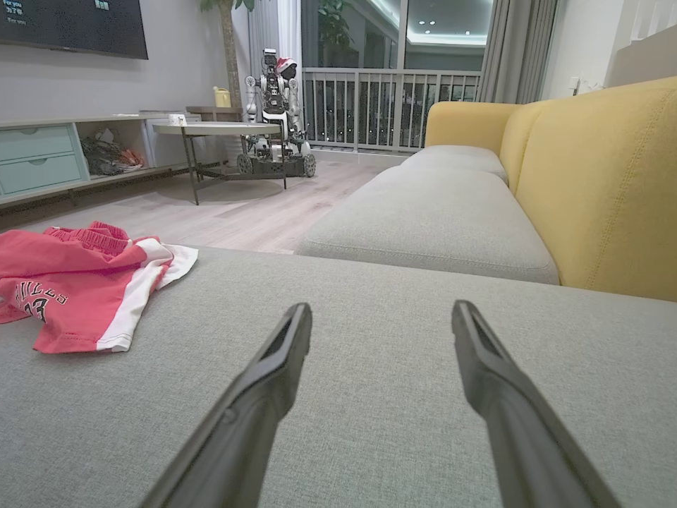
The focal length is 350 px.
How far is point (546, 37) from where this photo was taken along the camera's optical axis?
123.35 inches

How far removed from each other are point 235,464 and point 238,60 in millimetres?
4207

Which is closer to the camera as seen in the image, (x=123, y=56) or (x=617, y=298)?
(x=617, y=298)

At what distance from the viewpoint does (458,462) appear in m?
0.219

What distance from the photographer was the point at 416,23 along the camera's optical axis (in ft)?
12.541

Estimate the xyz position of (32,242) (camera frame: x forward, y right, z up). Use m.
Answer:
(0.420, -0.345, 0.012)

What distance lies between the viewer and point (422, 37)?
151.17 inches

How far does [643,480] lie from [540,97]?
3.827m

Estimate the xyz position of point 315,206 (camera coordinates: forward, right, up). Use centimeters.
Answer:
(241.8, -15.0, 31.9)

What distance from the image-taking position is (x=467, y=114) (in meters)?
2.756

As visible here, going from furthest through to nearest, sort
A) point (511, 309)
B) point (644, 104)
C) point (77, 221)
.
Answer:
point (77, 221)
point (644, 104)
point (511, 309)

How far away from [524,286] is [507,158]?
5.947 feet

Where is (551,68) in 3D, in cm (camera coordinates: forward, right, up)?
(283.5, 179.0, 157.0)

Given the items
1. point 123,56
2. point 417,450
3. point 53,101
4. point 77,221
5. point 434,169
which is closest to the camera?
point 417,450

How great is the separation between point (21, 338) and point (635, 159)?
0.846 meters

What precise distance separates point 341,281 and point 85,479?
1.031ft

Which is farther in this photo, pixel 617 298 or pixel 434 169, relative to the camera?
pixel 434 169

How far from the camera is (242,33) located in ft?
12.531

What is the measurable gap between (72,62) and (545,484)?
3181 millimetres

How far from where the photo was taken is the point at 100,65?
2.590 meters

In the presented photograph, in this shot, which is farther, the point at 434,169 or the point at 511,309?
the point at 434,169

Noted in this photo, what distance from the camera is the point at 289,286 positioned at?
45.2cm

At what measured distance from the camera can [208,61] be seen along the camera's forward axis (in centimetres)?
353.9
